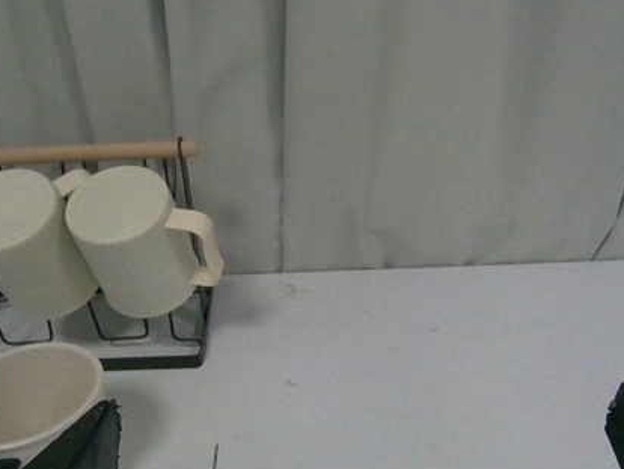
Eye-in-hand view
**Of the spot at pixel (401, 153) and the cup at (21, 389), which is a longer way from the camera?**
spot at pixel (401, 153)

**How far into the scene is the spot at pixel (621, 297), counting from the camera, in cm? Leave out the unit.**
59.3

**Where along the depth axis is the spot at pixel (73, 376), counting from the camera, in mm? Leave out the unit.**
393

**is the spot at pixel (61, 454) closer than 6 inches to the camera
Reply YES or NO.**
YES

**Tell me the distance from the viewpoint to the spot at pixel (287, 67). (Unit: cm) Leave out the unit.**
49.9

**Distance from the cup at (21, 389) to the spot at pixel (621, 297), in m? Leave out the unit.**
0.540

